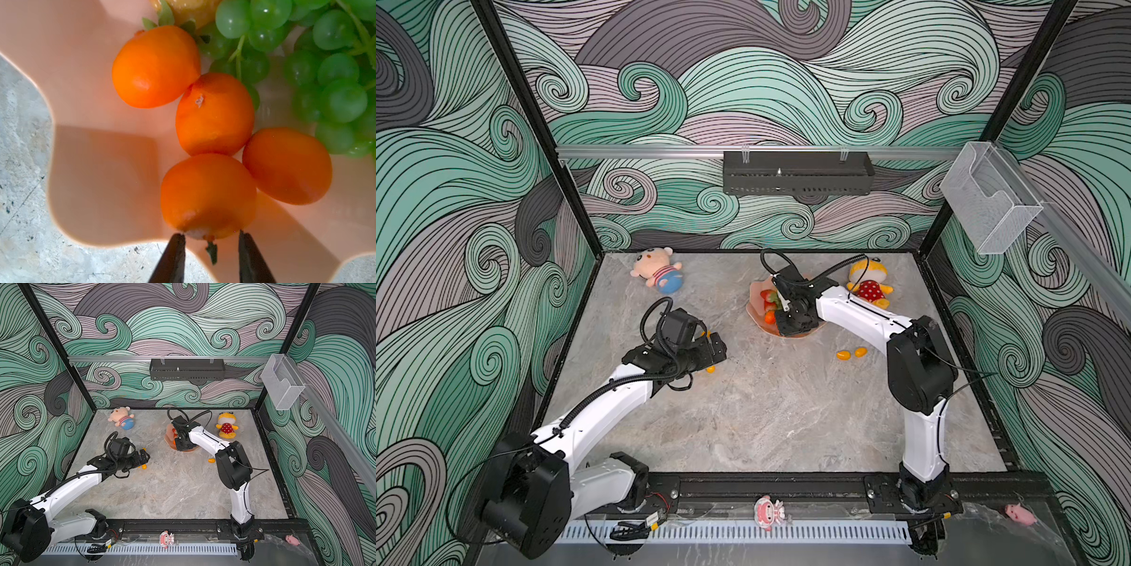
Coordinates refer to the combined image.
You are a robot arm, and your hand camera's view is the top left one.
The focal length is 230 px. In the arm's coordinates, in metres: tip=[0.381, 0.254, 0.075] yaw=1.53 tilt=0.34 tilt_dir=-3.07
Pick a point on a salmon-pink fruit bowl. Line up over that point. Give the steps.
Salmon-pink fruit bowl: at (34, 3)
Going straight down, the gripper lands at: (207, 246)
Offset right in the image: about -0.074 m
Offset up in the image: about 0.094 m
Image right, in the arm's axes = (cos(yaw), sin(yaw)) = (cos(1.53), sin(1.53)) = (0.041, 0.999)
Image up, in the arm's axes = (-sin(yaw), cos(yaw)) = (-0.999, 0.041)
Move = offset right * image right + offset up * image up = -0.074 * (0.041, 0.999) + 0.094 * (-0.999, 0.041) = (-0.097, -0.070) m
Goal = tip + move = (0.381, 0.254) + (-0.097, -0.070) = (0.284, 0.184) m
Length of the move = sqrt((-0.097)^2 + (-0.070)^2) = 0.120 m
Lined up to begin with (within 0.02 m)? 0.120 >= 0.02, so no
